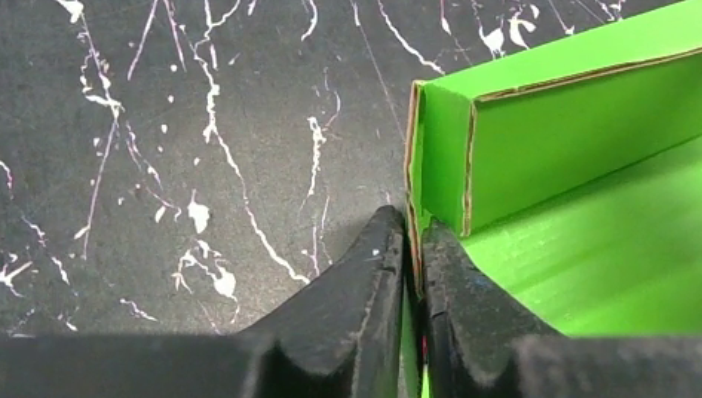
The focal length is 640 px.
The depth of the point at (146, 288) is 19 cm.
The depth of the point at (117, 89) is 21 cm.
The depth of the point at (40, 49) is 21 cm.
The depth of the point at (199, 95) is 21 cm.
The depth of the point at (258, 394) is 4 cm.
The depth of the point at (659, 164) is 22 cm.
